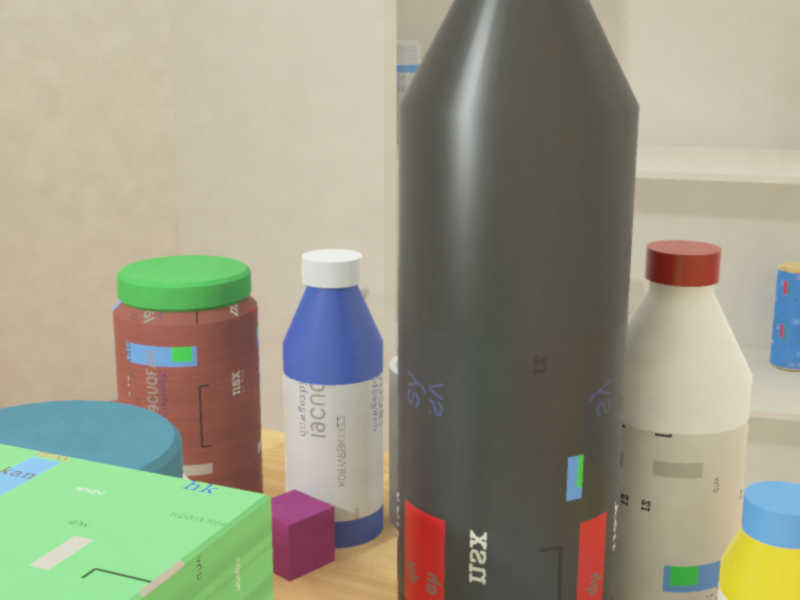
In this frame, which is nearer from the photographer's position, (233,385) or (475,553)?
(475,553)

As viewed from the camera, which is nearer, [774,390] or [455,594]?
[455,594]

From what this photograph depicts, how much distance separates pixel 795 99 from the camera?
56.70 inches

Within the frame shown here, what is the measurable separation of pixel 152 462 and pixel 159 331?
243 millimetres

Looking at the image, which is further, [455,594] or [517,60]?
[455,594]

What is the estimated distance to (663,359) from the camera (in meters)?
0.448

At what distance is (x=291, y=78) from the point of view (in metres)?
1.146

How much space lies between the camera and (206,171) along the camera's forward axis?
4.363 ft

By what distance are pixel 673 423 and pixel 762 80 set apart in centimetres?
111.0

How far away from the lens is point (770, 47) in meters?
1.433

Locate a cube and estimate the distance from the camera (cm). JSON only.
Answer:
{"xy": [301, 534], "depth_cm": 54.0}

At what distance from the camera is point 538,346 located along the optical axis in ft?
1.287

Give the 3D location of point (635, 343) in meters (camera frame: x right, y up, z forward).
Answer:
(0.096, -0.018, 0.458)

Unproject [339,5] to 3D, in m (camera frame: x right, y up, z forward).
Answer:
(-0.057, 0.277, 1.058)

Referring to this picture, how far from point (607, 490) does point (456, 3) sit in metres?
0.188

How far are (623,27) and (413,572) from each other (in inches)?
46.09

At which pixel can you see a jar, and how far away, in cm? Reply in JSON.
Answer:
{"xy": [195, 360], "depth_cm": 55.6}

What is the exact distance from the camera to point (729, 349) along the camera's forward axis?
453 millimetres

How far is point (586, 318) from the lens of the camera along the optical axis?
39.6 cm
